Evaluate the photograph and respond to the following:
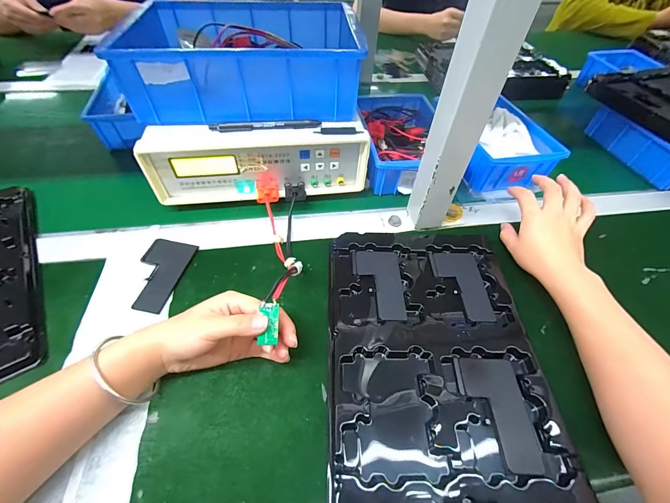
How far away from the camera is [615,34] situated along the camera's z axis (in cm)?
92.7

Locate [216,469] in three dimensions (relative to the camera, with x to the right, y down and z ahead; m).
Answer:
(-0.100, 0.184, 0.261)

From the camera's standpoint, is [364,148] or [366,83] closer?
[364,148]

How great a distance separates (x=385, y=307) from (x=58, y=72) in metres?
0.959

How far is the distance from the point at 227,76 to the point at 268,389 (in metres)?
0.351

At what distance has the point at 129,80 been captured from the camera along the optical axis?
35.3 cm

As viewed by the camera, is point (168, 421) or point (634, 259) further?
point (634, 259)

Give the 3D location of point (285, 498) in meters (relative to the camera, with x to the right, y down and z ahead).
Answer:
(-0.040, 0.200, 0.249)

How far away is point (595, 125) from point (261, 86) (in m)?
0.628

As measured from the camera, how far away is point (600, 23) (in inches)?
37.02

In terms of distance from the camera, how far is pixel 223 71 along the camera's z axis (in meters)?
0.358

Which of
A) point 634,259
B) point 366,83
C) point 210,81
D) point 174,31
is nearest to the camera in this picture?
point 210,81

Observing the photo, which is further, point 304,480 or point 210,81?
point 210,81

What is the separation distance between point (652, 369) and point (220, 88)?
507mm

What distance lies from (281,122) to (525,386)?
40.6 centimetres

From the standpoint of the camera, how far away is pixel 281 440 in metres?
0.271

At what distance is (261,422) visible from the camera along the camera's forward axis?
28.0 centimetres

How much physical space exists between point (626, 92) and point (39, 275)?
3.109ft

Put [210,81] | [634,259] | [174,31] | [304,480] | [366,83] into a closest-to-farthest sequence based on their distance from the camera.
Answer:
[304,480], [210,81], [634,259], [174,31], [366,83]

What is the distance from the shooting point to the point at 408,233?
429 mm

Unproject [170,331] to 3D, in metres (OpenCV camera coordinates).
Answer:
(-0.144, 0.070, 0.270)

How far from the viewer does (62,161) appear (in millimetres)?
537

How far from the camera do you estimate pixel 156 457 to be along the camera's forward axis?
0.865 feet
